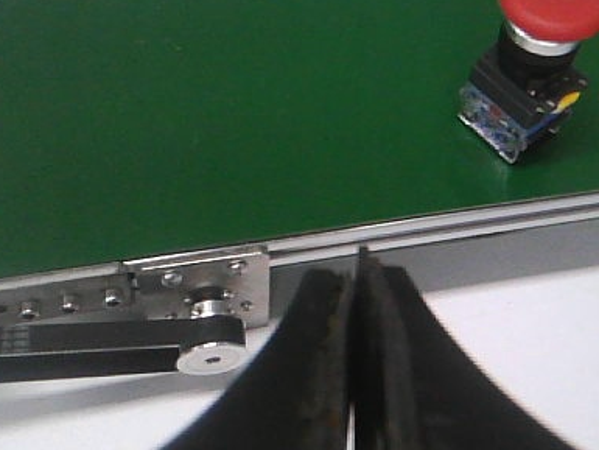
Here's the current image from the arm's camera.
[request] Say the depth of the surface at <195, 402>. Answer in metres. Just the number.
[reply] 0.334
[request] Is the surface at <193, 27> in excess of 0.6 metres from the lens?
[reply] no
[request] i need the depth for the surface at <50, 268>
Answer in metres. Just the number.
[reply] 0.285
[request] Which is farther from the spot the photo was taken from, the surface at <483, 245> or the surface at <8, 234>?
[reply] surface at <483, 245>
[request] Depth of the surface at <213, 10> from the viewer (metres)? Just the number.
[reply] 0.351
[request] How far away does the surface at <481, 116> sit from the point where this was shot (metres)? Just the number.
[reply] 0.303
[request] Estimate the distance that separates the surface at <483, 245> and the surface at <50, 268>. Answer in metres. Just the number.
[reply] 0.196
